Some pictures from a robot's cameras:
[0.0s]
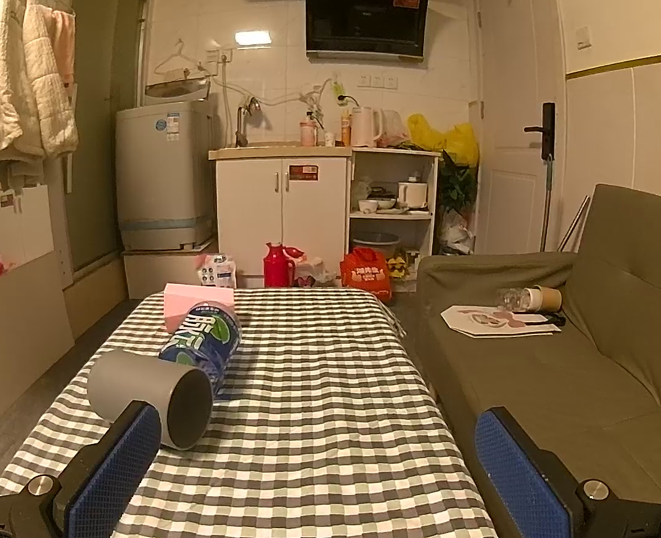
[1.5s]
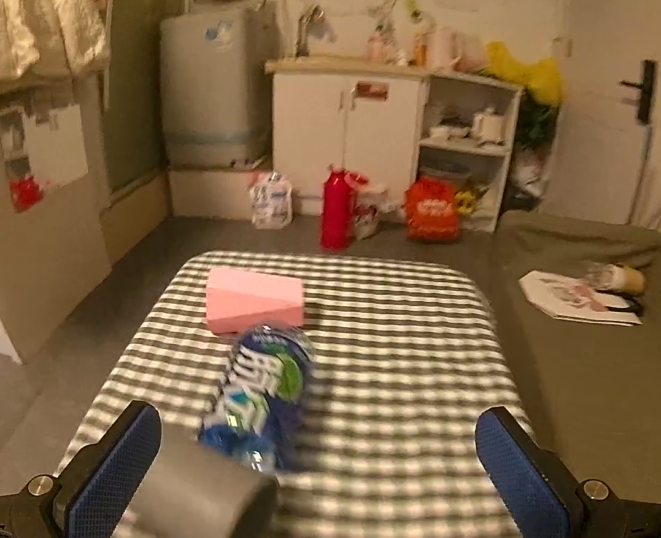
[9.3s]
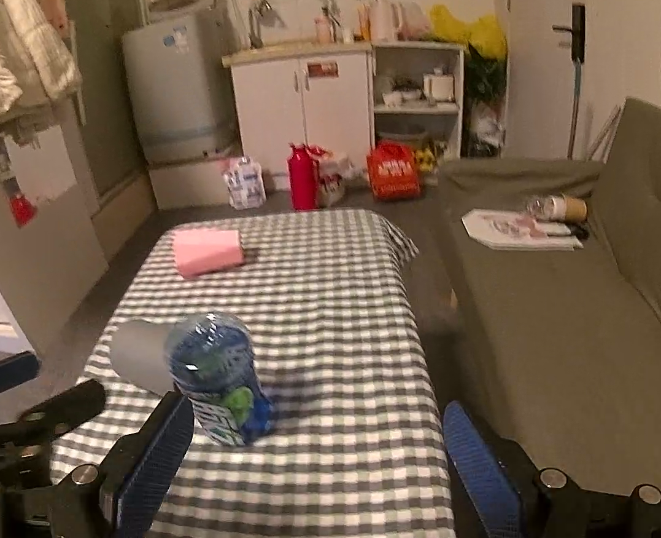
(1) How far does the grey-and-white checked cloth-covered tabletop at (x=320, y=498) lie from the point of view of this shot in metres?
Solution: Roughly 0.26 m.
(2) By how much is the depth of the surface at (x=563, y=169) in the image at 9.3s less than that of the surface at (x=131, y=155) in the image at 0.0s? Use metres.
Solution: 0.74 m.
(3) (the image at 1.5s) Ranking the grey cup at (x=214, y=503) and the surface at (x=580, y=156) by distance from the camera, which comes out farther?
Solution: The surface at (x=580, y=156).
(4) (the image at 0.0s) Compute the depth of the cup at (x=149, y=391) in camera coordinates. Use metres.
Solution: Roughly 0.25 m.
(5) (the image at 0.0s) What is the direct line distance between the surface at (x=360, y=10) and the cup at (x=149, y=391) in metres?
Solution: Roughly 2.29 m.
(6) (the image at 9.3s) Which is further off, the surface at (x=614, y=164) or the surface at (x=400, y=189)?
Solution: The surface at (x=400, y=189).
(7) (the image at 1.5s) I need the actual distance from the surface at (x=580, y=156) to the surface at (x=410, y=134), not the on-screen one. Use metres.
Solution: Roughly 0.86 m.
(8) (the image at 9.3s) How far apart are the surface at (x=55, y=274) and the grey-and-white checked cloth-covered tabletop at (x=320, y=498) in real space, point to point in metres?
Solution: Roughly 1.42 m.
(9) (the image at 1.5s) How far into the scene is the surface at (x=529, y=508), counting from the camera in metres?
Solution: Roughly 0.07 m.
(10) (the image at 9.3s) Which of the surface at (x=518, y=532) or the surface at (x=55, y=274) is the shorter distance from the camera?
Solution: The surface at (x=518, y=532).
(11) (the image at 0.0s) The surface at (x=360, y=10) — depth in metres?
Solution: Roughly 1.85 m.
